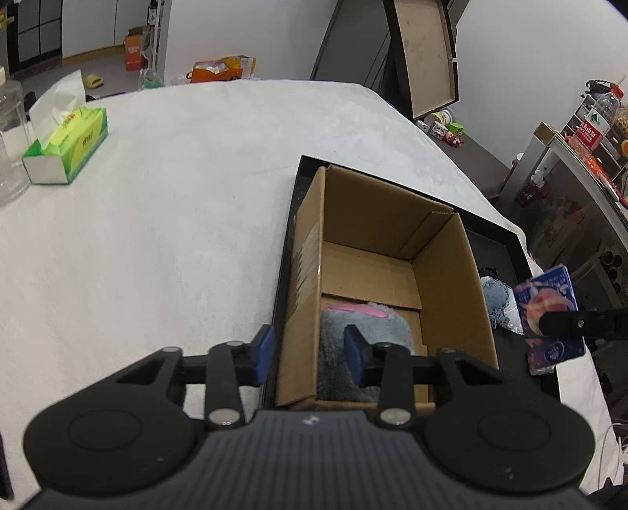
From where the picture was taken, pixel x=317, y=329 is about 16.1 cm away.
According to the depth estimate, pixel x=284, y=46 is 132.1 cm from the camera.
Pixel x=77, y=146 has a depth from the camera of 28.6 cm.
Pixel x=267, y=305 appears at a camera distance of 27.1 cm.
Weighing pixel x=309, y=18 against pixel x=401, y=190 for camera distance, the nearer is pixel x=401, y=190.
